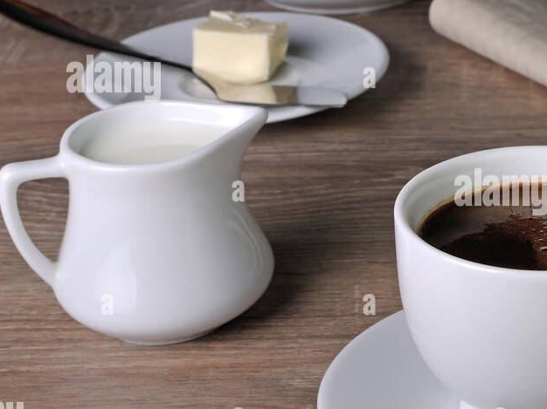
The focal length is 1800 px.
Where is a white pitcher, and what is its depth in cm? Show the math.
Position in the image: (149, 219)
Edges: (138, 104), (163, 342)
Span in the image = √((163 - 138)² + (342 - 104)²) = 239 px
Actual span ≈ 8.5 cm
Distance from the camera = focal length · actual span / span in the image = 1800 · 8.5 / 239 = 64.0 cm
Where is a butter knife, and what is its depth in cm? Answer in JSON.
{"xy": [119, 48], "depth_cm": 86.8}
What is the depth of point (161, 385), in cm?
63.2
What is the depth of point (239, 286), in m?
0.648
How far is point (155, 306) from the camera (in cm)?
63.3
